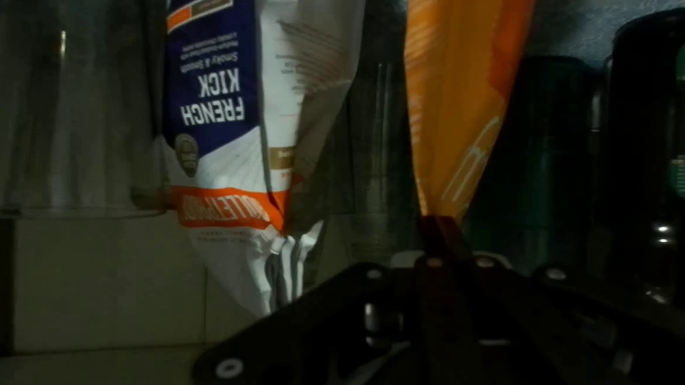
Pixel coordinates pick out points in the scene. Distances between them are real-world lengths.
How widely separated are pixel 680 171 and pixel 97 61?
0.328 m

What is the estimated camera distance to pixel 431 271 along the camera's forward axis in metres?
0.120

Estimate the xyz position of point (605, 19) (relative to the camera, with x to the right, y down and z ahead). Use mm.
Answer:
(163, -107, 264)

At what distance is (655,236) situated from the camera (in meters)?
0.260

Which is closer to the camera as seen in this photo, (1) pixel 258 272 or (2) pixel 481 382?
(2) pixel 481 382

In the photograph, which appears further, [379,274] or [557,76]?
[557,76]

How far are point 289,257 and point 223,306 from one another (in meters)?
0.270

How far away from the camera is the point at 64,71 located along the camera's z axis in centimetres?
22.1

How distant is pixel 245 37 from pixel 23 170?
12.8 cm

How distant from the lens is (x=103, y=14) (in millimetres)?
231

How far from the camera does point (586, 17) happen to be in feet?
0.866

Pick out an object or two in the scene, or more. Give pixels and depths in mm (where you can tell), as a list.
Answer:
- clear glass container (70,103)
- dark jar (643,151): 262 mm

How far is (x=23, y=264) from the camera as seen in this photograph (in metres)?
0.393

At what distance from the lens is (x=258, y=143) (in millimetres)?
192

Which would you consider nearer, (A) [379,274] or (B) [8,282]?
(A) [379,274]

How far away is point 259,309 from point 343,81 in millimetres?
118

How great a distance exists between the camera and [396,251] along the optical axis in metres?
0.417

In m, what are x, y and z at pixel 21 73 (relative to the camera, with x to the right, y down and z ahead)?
(-0.156, -0.058, 0.214)
